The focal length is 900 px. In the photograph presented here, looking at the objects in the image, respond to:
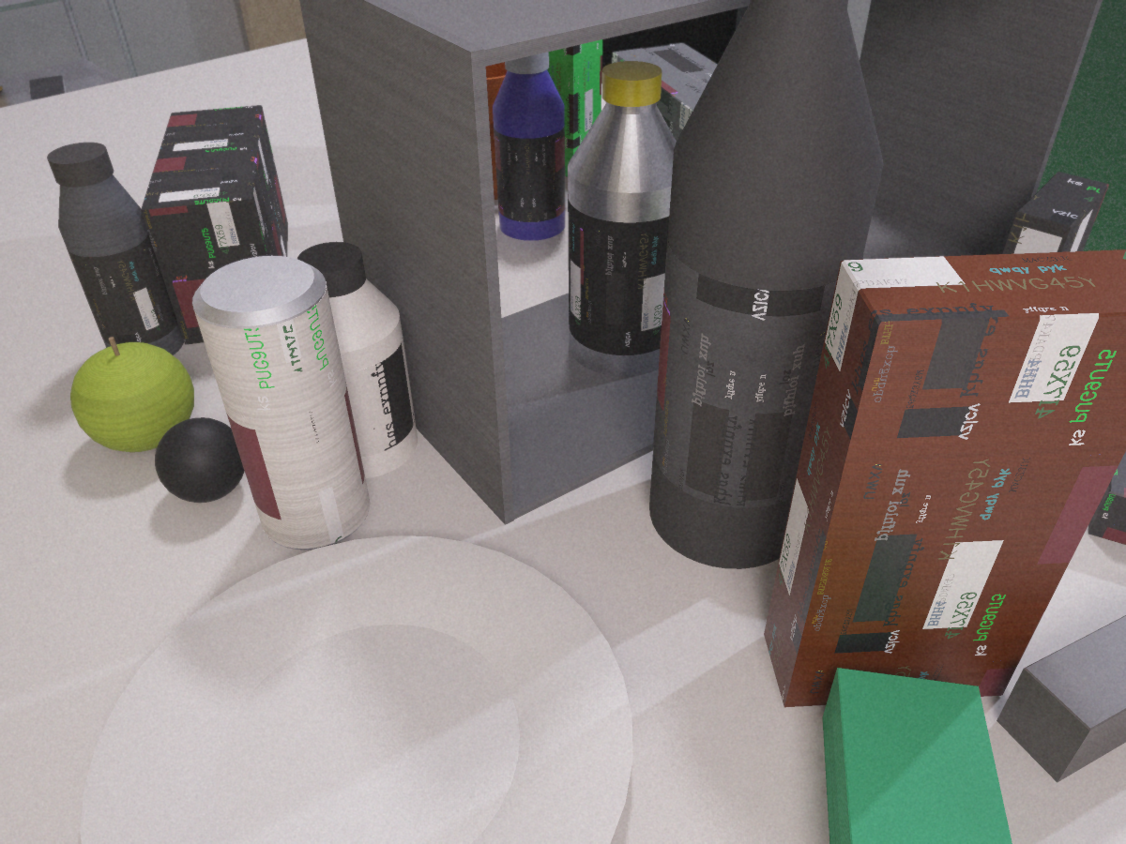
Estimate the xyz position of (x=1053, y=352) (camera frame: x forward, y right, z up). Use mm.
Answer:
(258, 140, 20)

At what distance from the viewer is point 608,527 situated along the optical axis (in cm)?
44.5

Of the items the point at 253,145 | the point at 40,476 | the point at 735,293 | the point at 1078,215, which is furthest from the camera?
the point at 253,145

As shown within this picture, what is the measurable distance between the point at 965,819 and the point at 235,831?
0.821 feet

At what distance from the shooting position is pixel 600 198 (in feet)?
1.530

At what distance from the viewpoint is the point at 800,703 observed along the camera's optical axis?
36.3 cm

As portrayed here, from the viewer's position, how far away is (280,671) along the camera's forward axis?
1.235 ft

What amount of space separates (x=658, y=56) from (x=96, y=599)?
61.6 centimetres

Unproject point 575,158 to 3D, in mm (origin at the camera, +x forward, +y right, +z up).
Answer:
(478, 7, 139)

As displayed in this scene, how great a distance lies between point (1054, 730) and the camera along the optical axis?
0.332 metres

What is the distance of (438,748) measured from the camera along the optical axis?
34.8 cm

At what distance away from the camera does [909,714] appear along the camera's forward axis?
1.063 ft

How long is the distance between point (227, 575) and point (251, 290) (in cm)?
14.2

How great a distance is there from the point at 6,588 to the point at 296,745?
17.5 centimetres

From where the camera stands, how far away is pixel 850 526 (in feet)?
0.983

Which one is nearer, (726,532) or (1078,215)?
(726,532)

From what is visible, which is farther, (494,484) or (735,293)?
(494,484)
